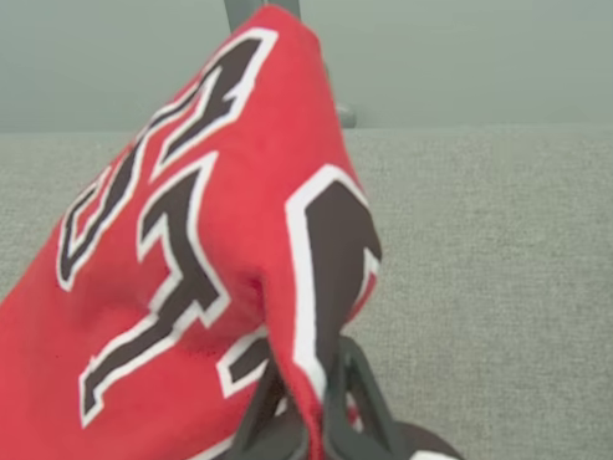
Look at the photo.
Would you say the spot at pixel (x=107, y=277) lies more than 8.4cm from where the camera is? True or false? true
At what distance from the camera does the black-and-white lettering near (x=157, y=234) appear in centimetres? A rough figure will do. 11cm, roughly.
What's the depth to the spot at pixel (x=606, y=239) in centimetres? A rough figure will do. It's 28cm away.
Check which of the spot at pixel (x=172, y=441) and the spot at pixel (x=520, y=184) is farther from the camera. The spot at pixel (x=520, y=184) is further.
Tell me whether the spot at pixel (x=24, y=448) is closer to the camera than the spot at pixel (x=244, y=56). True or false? false
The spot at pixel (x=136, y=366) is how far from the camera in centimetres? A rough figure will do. Close to 12cm.
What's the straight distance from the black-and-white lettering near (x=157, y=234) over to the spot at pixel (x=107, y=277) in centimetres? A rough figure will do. I get 2cm.
